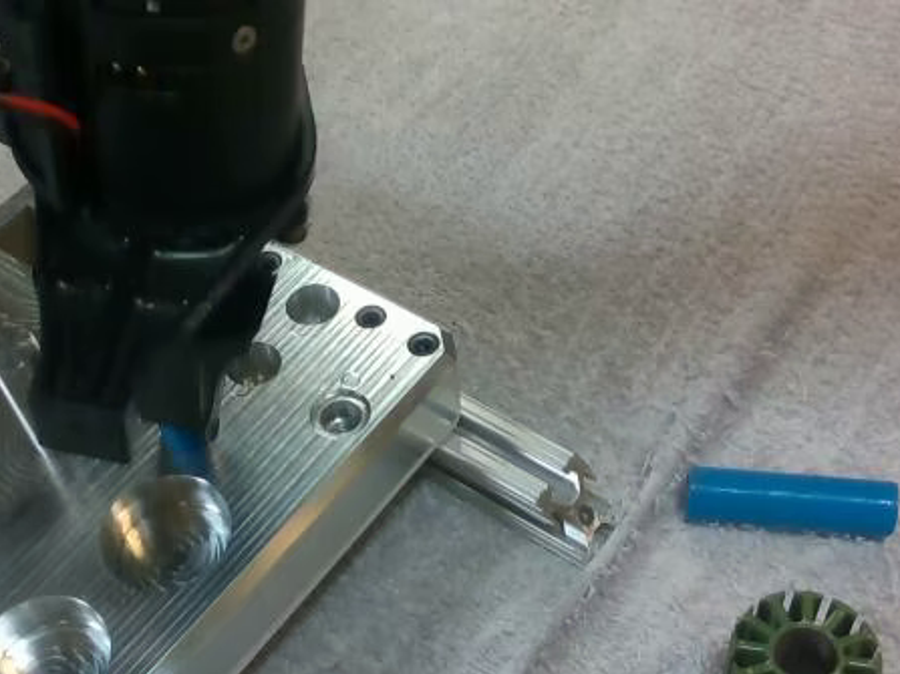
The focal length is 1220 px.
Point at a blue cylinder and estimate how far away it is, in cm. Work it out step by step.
Pixel: (774, 501)
Edges: (790, 529), (795, 475)
Size in pixels = sqrt((795 - 790)^2 + (529 - 475)^2) = 54 px
Real size: about 1.8 cm
Distance from the camera = focal length * real size / size in pixels = 1220 * 1.8 / 54 = 40.7 cm
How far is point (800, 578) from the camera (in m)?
0.398
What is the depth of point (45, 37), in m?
0.242
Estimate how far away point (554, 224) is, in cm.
49.9
